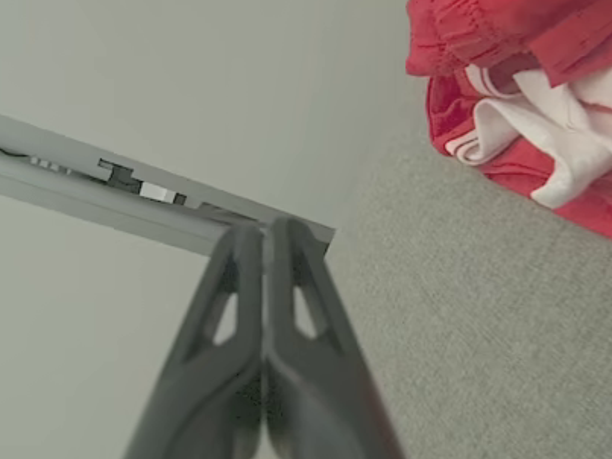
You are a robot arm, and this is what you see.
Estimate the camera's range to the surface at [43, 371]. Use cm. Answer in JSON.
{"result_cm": 78.6}

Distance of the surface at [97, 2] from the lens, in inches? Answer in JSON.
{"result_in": 26.7}

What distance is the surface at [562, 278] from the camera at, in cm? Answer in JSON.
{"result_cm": 28.3}

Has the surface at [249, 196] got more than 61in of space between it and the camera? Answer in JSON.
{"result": false}

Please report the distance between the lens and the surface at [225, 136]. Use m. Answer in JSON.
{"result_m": 0.740}

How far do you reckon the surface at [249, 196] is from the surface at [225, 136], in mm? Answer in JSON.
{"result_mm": 68}

